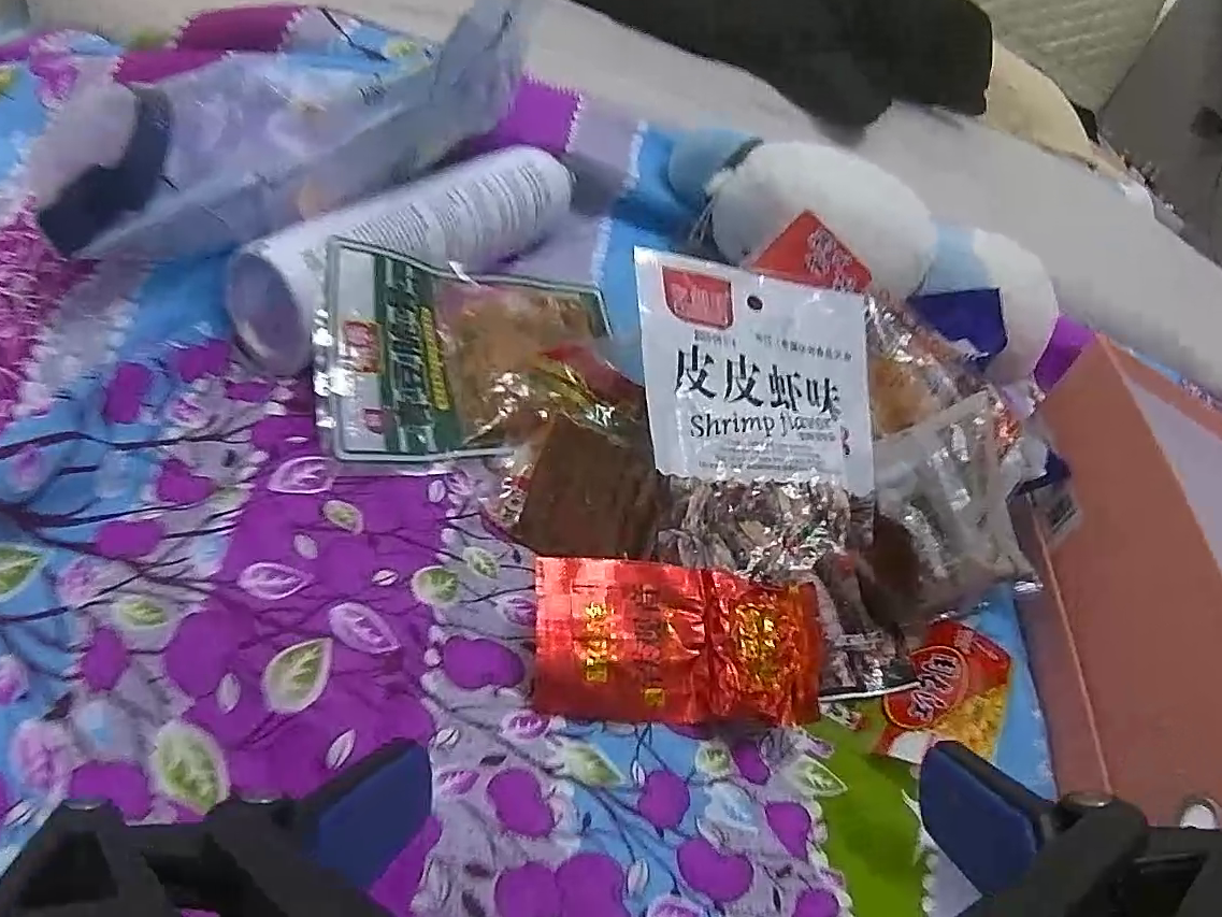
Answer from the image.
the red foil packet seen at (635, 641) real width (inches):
2
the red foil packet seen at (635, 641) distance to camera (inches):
11
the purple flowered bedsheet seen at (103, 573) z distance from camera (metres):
0.21
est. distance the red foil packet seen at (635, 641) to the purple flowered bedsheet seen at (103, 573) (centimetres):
18
